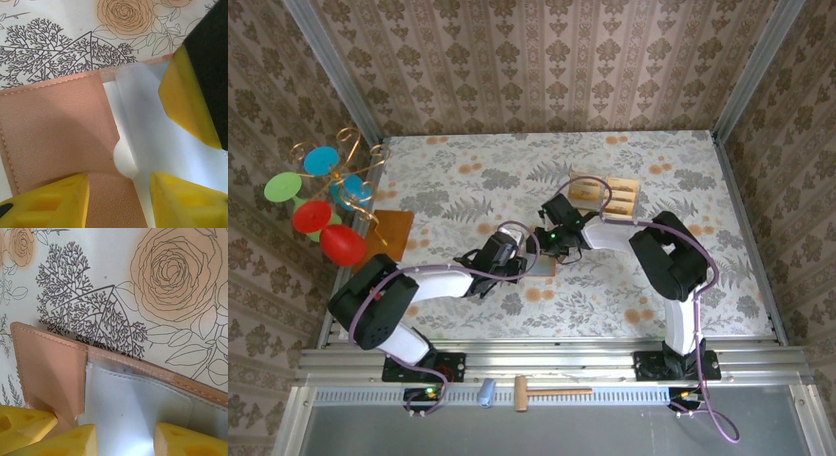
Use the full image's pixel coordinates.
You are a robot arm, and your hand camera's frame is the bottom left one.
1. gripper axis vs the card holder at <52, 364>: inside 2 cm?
No.
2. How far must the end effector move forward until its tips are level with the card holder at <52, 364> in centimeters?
Around 4 cm to go.
